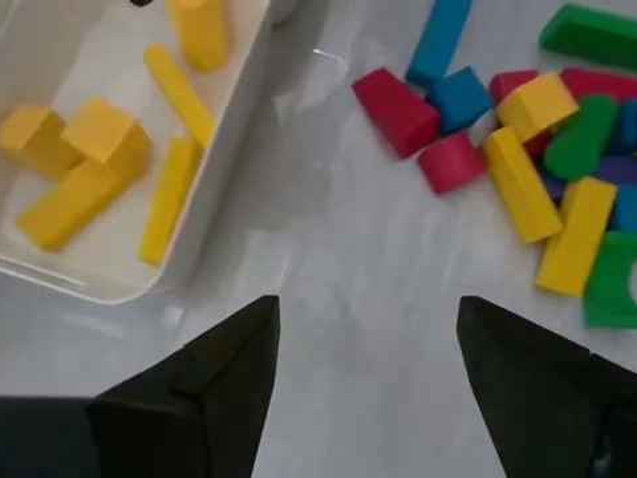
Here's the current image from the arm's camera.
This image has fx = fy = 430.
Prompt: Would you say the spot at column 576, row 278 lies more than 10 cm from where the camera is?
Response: Yes.

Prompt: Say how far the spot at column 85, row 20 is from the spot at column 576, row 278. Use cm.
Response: Approximately 35.9 cm.

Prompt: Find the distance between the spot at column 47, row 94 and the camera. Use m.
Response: Approximately 0.271 m.

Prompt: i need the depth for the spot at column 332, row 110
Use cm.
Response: Approximately 29.8 cm.

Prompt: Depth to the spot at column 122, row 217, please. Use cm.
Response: Approximately 27.0 cm.

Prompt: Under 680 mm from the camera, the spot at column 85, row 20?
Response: Yes.

